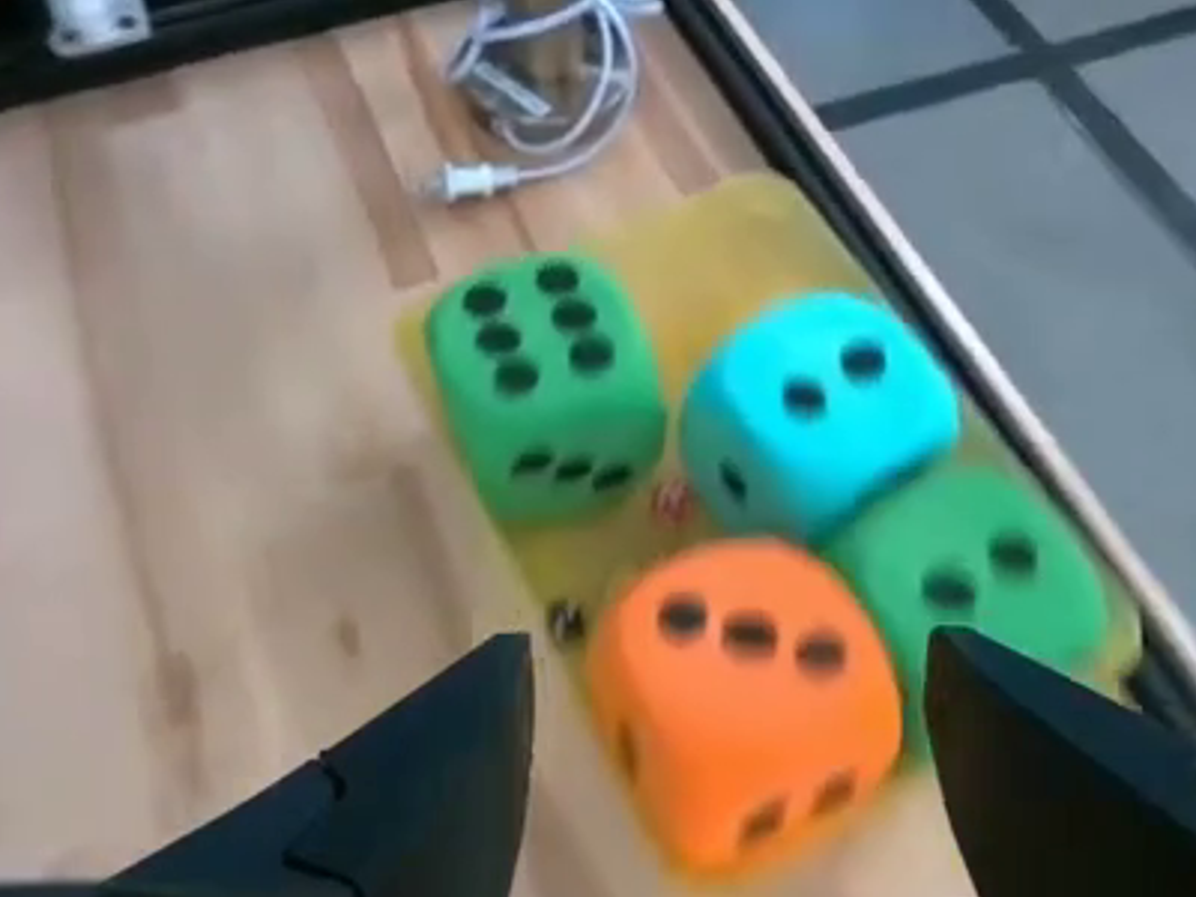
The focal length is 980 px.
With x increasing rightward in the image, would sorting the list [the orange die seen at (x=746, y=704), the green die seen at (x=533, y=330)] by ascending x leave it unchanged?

No

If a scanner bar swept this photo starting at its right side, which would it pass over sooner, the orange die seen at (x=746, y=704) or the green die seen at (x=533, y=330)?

The orange die

